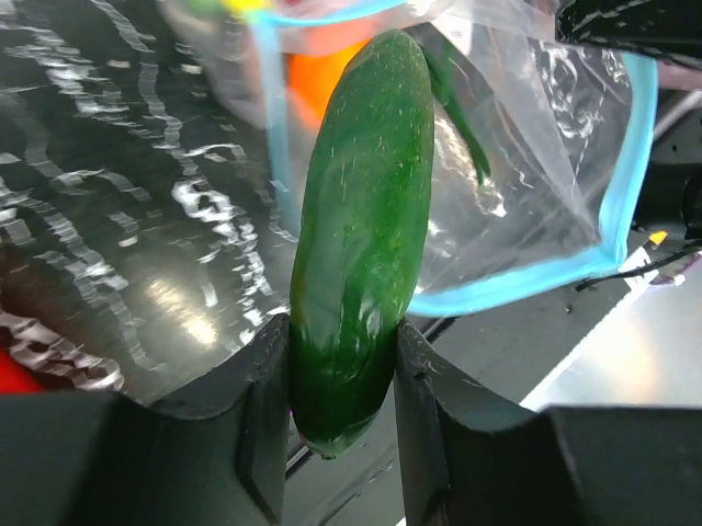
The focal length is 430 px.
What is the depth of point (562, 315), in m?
0.423
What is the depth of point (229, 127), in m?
0.324
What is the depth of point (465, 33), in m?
0.351
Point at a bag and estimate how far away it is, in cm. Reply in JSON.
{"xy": [559, 115], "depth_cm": 38.6}
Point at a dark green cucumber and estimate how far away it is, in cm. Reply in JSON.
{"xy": [369, 174], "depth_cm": 12.1}
